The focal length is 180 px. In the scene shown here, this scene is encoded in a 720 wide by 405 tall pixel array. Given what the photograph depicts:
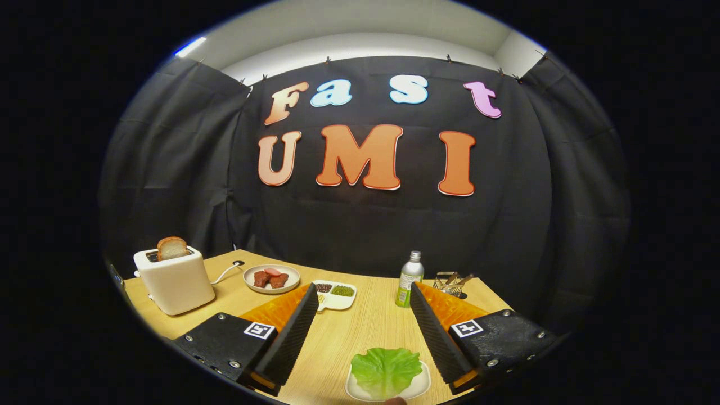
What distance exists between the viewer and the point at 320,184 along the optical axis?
852 mm

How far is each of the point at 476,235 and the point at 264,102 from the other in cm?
158.0

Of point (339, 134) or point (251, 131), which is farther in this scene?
point (251, 131)

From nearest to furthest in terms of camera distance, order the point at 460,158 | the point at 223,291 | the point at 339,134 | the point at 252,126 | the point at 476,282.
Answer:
the point at 223,291 < the point at 476,282 < the point at 460,158 < the point at 339,134 < the point at 252,126

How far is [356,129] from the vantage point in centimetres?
79.4

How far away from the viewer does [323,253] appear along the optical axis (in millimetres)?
873

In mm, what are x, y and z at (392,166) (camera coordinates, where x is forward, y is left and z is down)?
(759, -115, -210)

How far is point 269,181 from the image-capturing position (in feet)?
3.066

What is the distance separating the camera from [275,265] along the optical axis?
63.1 centimetres

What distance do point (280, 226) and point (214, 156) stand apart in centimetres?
76.0

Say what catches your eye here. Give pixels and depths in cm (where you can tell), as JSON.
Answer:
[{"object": "bottle", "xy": [409, 279]}, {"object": "white toaster", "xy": [175, 279]}, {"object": "small divided dish", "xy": [334, 294], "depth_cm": 49.8}, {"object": "wire rack", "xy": [453, 286]}]

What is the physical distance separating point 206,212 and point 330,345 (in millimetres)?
1141

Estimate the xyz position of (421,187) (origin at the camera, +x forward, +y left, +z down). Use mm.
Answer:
(742, -233, -107)

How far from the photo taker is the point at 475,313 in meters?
0.079

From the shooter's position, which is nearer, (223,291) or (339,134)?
(223,291)

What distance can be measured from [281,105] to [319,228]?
3.016ft

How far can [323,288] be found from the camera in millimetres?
528

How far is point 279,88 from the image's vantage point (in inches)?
35.82
